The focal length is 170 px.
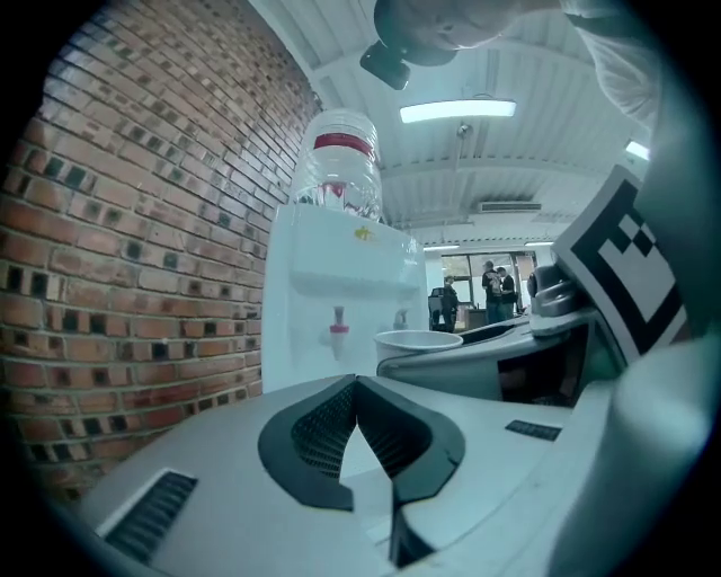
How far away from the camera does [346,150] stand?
1.089 feet

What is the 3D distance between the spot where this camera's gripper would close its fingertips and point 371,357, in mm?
183

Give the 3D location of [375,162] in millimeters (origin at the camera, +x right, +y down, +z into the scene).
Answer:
(36, -321, 390)

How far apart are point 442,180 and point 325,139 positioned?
304.0 cm

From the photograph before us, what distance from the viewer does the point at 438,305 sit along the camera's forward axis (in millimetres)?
3054

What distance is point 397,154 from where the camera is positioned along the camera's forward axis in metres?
2.111

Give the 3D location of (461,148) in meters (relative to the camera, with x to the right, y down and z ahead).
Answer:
(1.440, -1.983, 1.857)

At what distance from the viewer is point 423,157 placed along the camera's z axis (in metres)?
2.116

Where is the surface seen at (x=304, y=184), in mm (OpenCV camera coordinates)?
(-124, -219, 329)

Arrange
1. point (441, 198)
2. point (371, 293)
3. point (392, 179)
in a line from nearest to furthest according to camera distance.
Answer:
point (371, 293), point (392, 179), point (441, 198)

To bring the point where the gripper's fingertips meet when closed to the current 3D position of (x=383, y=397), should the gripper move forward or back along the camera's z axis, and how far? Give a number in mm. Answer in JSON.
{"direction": "back", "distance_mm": 36}

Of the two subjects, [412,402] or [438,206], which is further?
[438,206]

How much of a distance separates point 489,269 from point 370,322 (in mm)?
3829

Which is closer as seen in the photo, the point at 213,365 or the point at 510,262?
the point at 213,365

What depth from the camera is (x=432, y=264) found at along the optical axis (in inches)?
180.49

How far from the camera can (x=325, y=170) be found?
32.3cm

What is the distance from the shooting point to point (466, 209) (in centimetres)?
315.5

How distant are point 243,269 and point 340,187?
46.8 centimetres

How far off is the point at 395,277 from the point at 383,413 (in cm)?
23.3

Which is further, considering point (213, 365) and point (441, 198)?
point (441, 198)

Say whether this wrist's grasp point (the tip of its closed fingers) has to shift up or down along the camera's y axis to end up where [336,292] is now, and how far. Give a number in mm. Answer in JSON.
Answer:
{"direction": "up", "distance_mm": 42}

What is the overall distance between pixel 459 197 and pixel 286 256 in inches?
150.22

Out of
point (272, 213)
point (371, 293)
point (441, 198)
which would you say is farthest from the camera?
point (441, 198)

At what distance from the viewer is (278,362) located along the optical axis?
0.597ft

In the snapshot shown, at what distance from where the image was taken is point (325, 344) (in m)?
0.240

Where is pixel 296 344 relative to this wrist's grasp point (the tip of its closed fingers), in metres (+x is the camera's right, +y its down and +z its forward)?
(-0.095, 0.027, 0.104)
